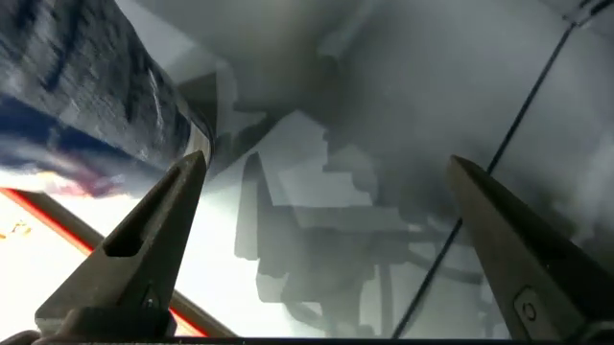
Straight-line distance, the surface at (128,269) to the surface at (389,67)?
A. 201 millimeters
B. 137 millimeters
A. 201 millimeters
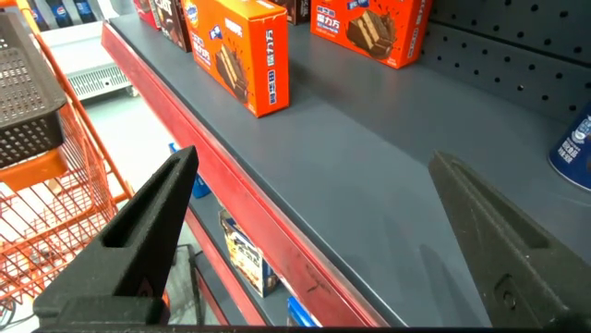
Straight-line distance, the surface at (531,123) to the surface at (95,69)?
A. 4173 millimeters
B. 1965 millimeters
B. 1965 millimeters
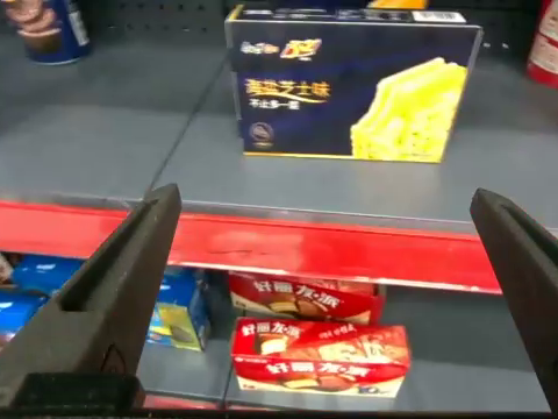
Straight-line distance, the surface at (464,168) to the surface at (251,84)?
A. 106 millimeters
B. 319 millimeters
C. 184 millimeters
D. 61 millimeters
C. 184 millimeters
